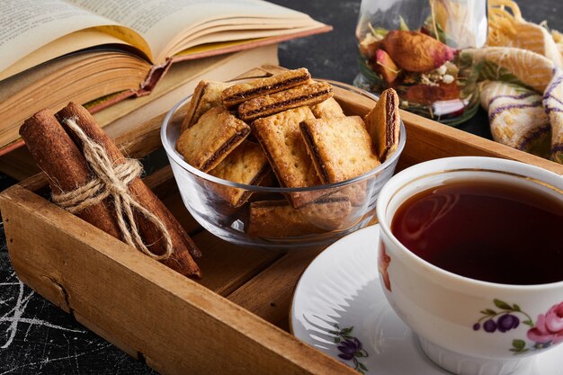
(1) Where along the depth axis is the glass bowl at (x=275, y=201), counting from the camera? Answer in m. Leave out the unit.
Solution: 0.640
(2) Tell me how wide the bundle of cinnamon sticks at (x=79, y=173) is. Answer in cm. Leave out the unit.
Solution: 4.0
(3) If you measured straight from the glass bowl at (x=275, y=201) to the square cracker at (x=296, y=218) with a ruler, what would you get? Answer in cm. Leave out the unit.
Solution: 1.5
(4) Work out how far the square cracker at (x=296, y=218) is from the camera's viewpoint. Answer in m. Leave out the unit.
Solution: 0.645
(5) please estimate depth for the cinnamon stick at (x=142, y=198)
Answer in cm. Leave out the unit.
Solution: 66.4
